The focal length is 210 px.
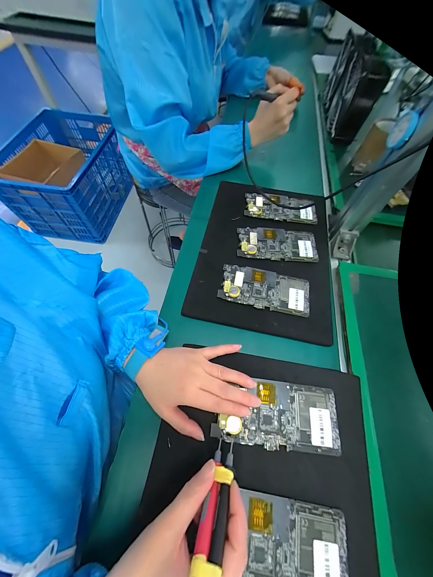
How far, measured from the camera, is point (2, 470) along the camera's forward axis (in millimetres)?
149

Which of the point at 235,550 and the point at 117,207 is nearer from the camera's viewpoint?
the point at 235,550

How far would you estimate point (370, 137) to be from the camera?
47.5 cm

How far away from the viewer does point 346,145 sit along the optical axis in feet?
1.81

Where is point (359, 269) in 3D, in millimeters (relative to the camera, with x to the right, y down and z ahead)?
(265, -35, 387)

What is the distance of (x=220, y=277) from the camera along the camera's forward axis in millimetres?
373

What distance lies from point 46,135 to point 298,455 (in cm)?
189.3

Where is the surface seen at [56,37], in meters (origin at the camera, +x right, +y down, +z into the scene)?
(-0.769, -1.209, 1.005)

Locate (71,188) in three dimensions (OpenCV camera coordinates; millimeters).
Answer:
(-670, -461, 963)

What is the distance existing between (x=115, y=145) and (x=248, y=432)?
5.671 ft

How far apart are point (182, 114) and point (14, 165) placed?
1.43m

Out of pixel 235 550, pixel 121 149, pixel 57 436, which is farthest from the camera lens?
pixel 121 149

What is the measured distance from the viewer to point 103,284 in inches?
12.87

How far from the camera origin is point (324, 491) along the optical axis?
234 mm

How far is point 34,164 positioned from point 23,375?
1.65 metres

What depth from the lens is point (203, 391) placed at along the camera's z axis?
249 mm

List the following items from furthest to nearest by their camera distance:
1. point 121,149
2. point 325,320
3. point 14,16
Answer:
point 14,16 > point 121,149 > point 325,320

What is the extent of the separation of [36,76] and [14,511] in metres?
1.99

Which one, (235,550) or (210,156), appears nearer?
(235,550)

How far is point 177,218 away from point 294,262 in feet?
3.43

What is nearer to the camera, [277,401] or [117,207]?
[277,401]

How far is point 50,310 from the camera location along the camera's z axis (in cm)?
22.1

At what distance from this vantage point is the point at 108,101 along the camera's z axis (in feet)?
1.96
